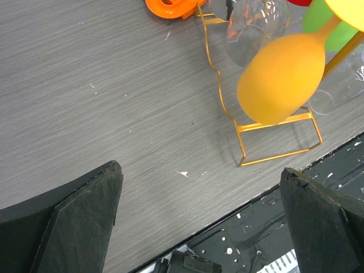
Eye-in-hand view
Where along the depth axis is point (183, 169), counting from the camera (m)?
0.479 meters
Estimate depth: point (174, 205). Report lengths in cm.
46.0 centimeters
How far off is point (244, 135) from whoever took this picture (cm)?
49.8 centimeters
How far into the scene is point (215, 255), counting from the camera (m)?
0.432 meters
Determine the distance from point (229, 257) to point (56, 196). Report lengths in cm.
39.9 centimeters
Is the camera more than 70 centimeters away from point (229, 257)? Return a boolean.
false
